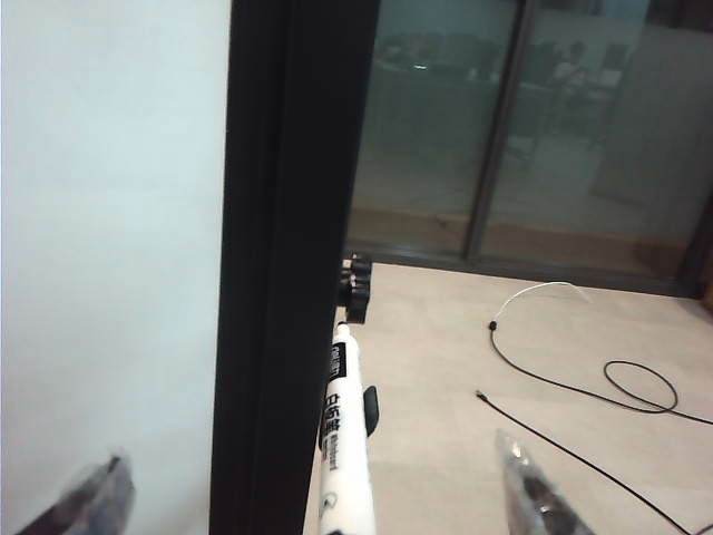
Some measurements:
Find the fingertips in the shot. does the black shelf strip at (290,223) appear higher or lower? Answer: Higher.
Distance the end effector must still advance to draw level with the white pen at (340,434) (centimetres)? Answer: 4.7 centimetres.
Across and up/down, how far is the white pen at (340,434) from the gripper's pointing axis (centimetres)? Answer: Right by 0.1 centimetres / down by 4.7 centimetres.
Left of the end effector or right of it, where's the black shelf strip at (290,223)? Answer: Left.
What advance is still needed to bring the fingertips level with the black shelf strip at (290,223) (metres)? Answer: 0.058 metres.
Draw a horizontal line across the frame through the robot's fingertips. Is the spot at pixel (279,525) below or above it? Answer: Below.
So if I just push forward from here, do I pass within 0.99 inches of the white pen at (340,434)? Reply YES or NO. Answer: NO.
